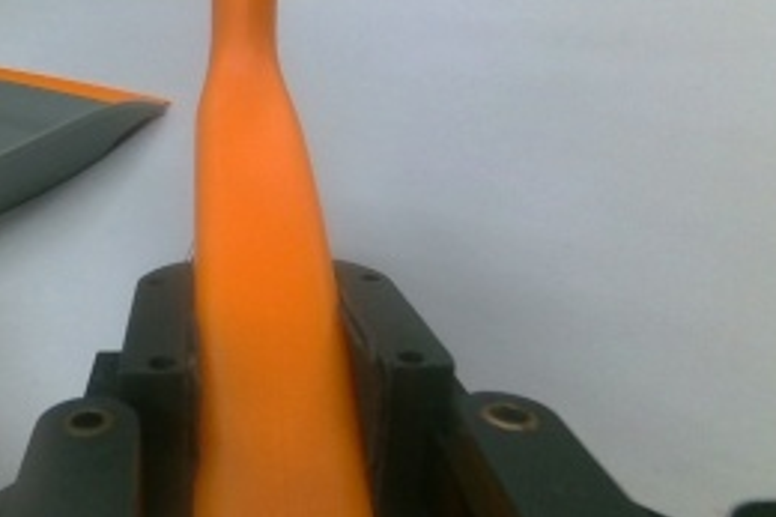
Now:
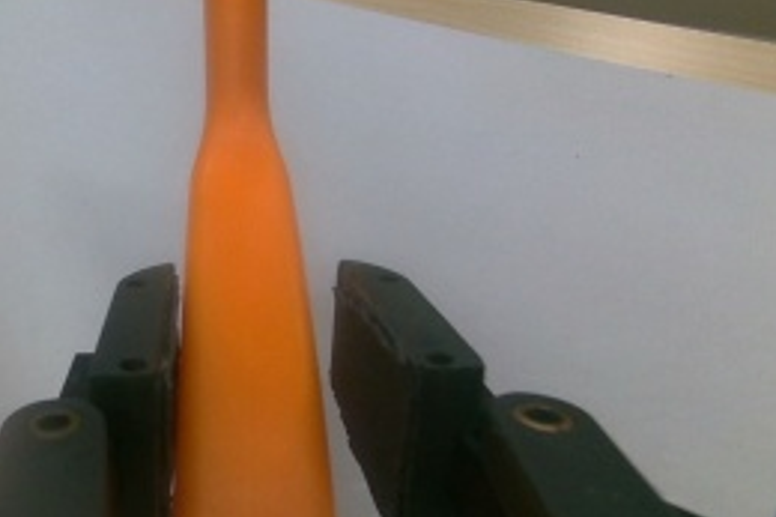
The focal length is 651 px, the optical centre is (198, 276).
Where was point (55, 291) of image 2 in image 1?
[593, 373]
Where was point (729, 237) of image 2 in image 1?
out of view
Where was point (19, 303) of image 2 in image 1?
[548, 391]
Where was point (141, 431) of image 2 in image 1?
on the gripper
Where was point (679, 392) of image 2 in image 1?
out of view
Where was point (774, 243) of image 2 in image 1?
out of view
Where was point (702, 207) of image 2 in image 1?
out of view
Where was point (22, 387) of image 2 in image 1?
out of view
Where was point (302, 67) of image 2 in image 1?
out of view
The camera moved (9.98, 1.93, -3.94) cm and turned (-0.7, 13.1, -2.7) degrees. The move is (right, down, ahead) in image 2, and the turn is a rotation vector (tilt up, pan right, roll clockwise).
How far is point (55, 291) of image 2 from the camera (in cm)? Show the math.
Match in image 1: (593, 373)
Lens distortion: small
Corrected for the turn = (593, 373) rotated by (0.7, -13.1, 2.7) degrees = (407, 369)
Disparity in x = 407 - 55 = 352 px
Pixels from centre = 407 - 198 = 209 px
Depth = (focal length * move right - pixels from centre * move ahead) / disparity = (651 * 9.98 - 209 * (-3.94)) / 352 = (6496.98 - (-823.46)) / 352 = 7320.44 / 352 = 20.8 cm
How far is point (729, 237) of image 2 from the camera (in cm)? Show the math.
Match in image 1: out of view, so can't triangulate
Estimated depth: about 21.5 cm
